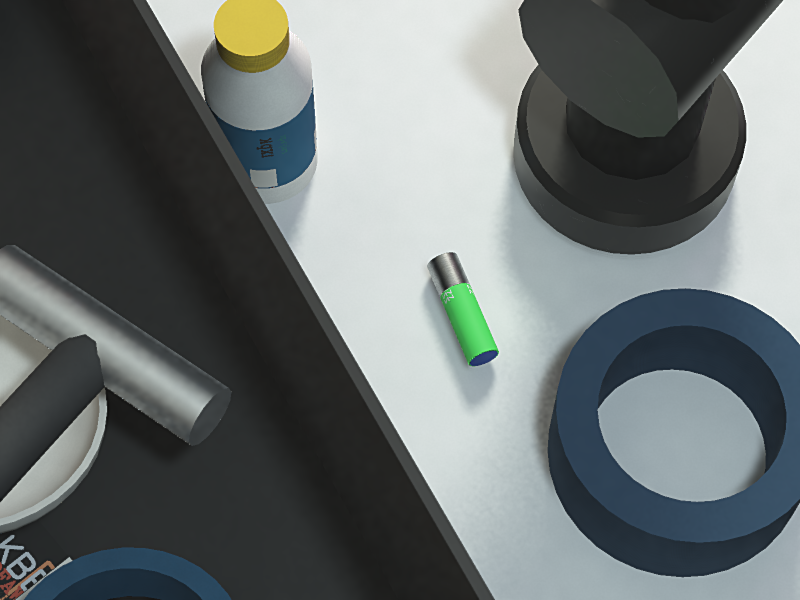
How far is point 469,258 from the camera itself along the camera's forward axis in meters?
0.879

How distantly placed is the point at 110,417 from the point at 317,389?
0.130 meters

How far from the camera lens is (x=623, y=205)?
2.791ft

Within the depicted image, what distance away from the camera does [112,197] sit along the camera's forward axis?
34.92 inches

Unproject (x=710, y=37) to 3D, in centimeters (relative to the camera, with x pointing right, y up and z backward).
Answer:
(11.7, 9.9, -74.5)

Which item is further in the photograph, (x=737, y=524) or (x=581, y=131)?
(x=581, y=131)

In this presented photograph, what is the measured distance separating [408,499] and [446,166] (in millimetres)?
255

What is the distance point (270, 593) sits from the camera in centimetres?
81.3

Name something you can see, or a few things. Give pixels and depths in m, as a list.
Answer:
- bottle (263,96): 0.811 m

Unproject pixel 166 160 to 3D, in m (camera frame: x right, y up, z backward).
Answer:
(-0.100, 0.060, -0.850)

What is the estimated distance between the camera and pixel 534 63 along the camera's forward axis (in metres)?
0.920

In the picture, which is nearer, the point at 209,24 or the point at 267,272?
the point at 267,272

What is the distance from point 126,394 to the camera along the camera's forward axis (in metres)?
0.777

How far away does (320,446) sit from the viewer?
0.816 metres

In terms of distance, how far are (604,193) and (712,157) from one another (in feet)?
0.167

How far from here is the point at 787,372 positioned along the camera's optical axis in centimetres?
80.5

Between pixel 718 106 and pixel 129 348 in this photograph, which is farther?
pixel 718 106

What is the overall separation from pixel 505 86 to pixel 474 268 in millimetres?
94
